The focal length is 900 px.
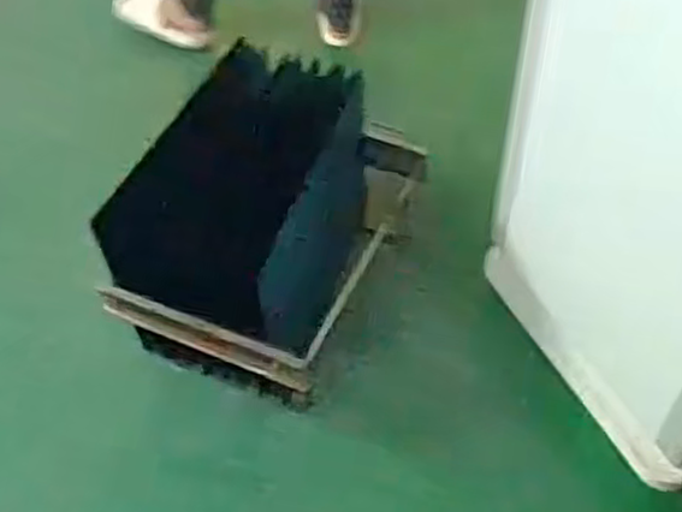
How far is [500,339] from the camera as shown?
1.840 metres

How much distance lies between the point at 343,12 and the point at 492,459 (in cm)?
132.6

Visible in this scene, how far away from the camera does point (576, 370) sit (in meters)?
1.767

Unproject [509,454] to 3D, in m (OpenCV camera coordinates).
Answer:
(0.316, 0.374, 1.688)

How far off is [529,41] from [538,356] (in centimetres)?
63.4

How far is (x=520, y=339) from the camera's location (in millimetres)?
1836

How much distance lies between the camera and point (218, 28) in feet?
7.918

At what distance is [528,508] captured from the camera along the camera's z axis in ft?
5.415

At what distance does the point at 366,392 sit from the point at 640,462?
521 millimetres

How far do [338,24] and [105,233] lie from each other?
113.5 centimetres

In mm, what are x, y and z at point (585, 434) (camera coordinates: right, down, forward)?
(449, 329, 1656)

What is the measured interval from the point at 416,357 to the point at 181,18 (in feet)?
3.984

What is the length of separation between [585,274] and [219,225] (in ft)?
2.225

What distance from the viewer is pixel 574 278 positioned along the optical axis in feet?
5.539

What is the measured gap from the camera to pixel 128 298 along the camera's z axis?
161.1 centimetres

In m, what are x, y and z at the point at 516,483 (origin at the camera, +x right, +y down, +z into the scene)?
(0.326, 0.423, 1.667)

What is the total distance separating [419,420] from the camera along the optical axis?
5.711 ft

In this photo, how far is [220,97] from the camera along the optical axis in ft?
5.264
